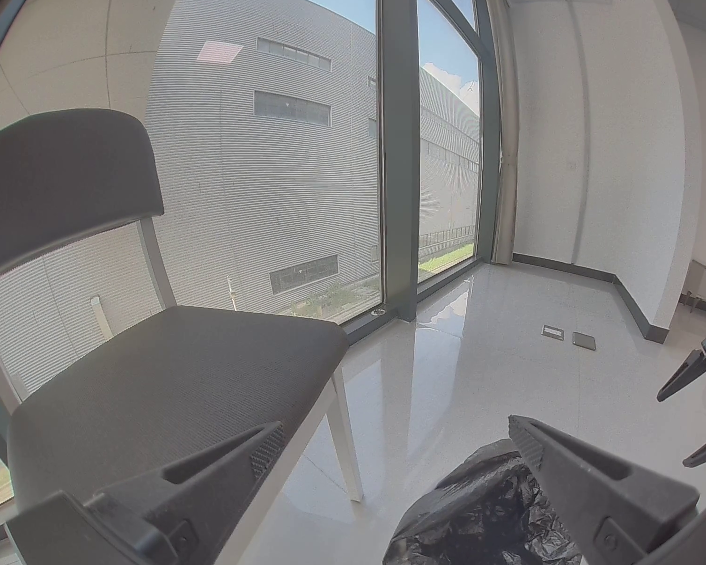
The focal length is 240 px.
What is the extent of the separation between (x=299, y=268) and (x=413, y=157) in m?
0.641

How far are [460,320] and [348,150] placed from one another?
94.2 centimetres

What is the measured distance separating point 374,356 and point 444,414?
37.1 cm

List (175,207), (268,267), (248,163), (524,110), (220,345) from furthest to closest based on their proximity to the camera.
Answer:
(524,110), (268,267), (248,163), (175,207), (220,345)

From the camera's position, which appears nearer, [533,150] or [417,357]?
[417,357]

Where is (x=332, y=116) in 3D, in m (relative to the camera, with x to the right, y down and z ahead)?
(-0.090, -0.614, 0.812)

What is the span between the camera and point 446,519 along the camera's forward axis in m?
0.193

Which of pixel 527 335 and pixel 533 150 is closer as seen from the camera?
pixel 527 335

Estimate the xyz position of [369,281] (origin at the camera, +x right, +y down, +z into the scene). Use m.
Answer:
(0.076, -0.004, 1.145)

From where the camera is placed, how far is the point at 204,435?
141mm

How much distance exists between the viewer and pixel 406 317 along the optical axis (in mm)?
1169

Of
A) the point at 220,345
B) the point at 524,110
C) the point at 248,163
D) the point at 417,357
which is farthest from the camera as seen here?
the point at 524,110

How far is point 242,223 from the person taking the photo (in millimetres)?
684

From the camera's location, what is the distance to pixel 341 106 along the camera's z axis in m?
0.825

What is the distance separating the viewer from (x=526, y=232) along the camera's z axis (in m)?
2.011

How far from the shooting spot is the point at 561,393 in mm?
583

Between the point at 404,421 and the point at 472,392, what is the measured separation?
10.11 inches

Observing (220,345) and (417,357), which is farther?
(417,357)

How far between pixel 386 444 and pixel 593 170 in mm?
2667

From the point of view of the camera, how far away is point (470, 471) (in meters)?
0.237

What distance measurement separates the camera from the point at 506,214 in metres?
1.905

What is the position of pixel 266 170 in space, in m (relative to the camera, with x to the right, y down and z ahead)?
(-0.268, -0.342, 0.698)

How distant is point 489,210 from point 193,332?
2377 mm
